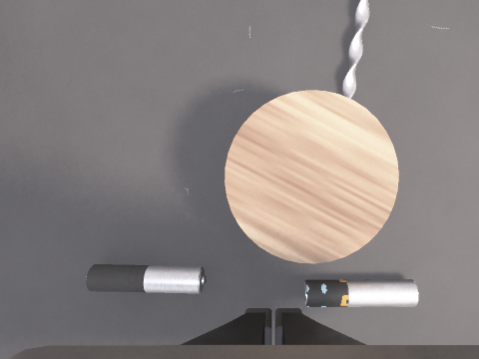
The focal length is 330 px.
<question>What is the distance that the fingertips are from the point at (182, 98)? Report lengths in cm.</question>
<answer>about 9.7 cm</answer>
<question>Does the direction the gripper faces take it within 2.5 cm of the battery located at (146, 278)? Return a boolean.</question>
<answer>false</answer>
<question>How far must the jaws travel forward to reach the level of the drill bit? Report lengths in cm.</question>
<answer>about 0.9 cm</answer>
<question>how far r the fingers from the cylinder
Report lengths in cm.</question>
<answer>about 6.3 cm</answer>
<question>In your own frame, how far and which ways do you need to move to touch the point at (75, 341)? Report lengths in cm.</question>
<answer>8.4 cm to the left, 1.3 cm down, 1.2 cm forward</answer>
